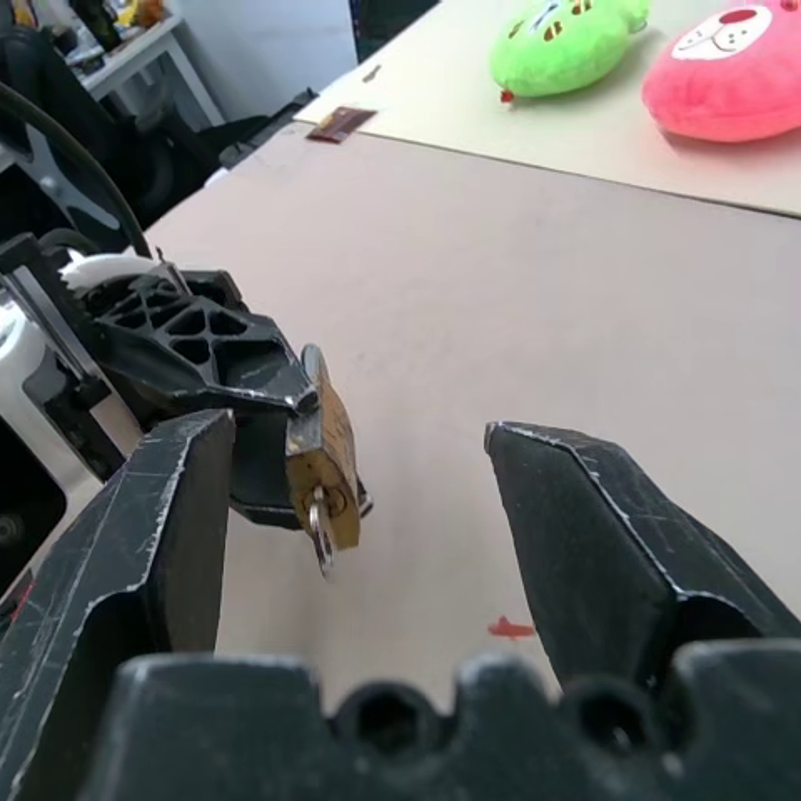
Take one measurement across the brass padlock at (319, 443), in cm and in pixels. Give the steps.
True size ≈ 4.8 cm
Endpoints: (309, 345), (331, 560)
Apparent size = √((331 - 309)² + (560 - 345)²) = 216 px
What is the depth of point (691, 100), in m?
0.33
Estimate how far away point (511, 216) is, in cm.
38.3
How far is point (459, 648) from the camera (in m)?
0.22
